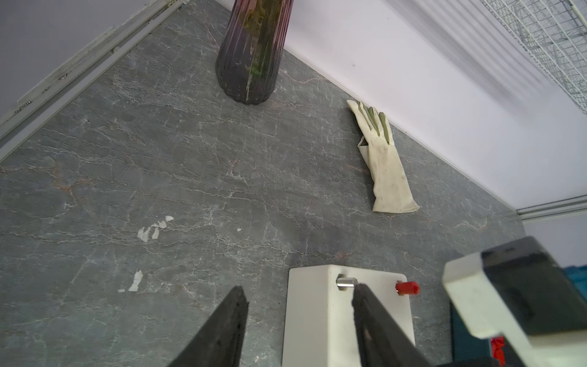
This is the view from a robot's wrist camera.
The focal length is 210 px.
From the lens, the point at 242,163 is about 0.325 m away.
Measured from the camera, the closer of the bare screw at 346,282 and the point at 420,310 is the bare screw at 346,282.
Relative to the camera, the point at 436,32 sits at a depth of 0.409 m.
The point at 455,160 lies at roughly 0.610 m from the camera.
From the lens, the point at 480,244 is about 0.531 m away.
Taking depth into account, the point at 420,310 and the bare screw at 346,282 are 0.276 m apart.
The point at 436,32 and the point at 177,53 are 0.487 m apart.
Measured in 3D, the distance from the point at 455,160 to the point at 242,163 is 0.624 m.
